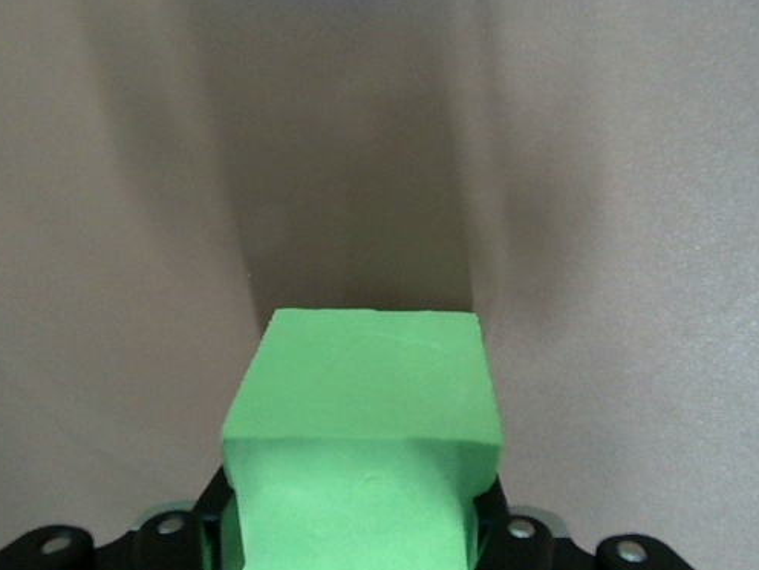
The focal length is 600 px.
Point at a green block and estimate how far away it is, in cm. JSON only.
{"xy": [361, 429], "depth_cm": 12.3}
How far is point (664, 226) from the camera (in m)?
0.155
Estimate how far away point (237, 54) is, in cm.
17.1
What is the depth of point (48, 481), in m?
0.266
